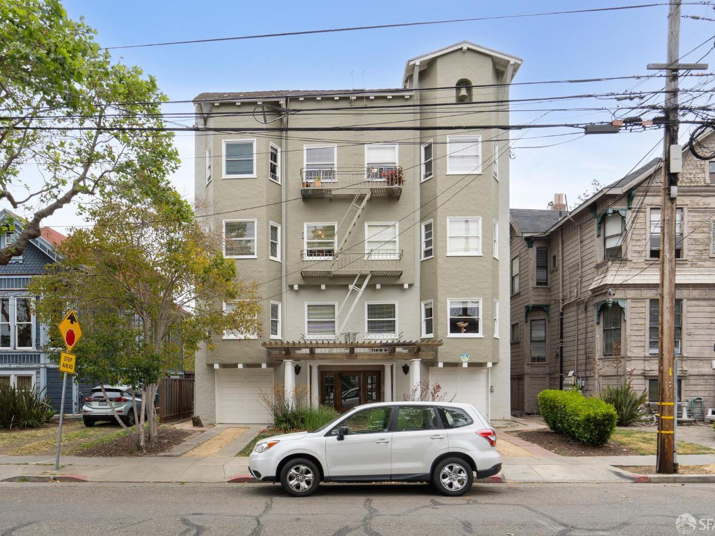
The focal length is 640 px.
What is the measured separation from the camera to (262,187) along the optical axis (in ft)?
75.9

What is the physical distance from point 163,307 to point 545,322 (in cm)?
1995

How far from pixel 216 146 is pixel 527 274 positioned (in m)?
16.3

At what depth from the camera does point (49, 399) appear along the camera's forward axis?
23337mm

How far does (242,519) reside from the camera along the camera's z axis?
9283mm

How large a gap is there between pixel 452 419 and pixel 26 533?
22.2 feet

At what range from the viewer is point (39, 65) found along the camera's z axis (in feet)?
43.1

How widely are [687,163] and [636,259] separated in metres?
4.10

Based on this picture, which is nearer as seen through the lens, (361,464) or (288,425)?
(361,464)

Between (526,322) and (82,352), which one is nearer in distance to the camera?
(82,352)

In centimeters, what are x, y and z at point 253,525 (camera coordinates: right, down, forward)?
(-144, 356, 890)

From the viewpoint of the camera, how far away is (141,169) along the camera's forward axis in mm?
16082

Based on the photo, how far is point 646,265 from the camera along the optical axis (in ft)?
77.2

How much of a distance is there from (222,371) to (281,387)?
244 cm

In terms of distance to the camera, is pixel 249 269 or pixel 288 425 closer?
pixel 288 425

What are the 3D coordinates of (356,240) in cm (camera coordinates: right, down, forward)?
(-3, -101, 2367)

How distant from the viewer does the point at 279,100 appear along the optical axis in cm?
2253

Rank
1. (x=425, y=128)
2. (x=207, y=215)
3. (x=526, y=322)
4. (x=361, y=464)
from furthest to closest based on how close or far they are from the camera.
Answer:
(x=526, y=322) > (x=207, y=215) > (x=425, y=128) > (x=361, y=464)

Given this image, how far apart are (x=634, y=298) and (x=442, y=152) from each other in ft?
29.0

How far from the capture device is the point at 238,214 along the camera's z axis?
23066 millimetres

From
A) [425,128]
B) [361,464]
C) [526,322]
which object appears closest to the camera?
[361,464]

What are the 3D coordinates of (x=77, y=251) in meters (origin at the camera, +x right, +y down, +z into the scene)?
(-6.68, -0.40, 15.32)

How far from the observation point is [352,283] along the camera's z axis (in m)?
23.1
